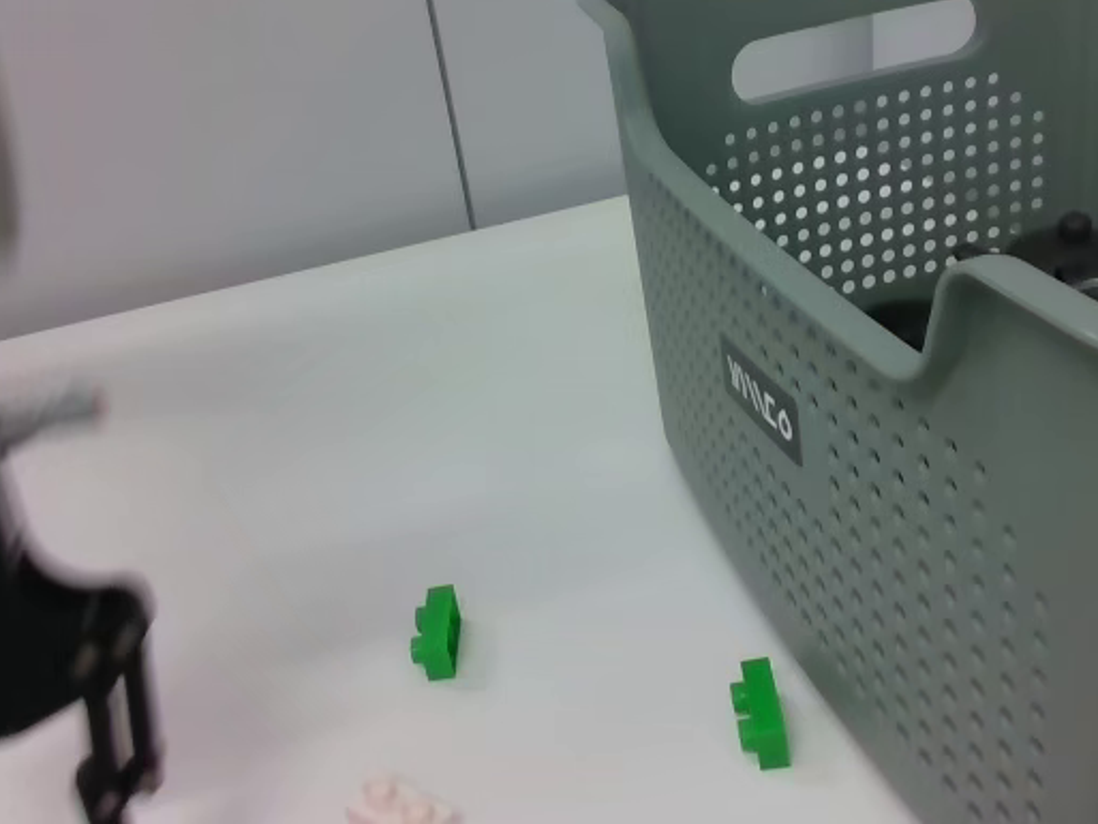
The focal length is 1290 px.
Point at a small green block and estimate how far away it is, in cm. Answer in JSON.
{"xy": [435, 647], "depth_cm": 43.6}
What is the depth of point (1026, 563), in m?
0.265
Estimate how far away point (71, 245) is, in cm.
72.6
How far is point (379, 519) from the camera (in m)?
0.524
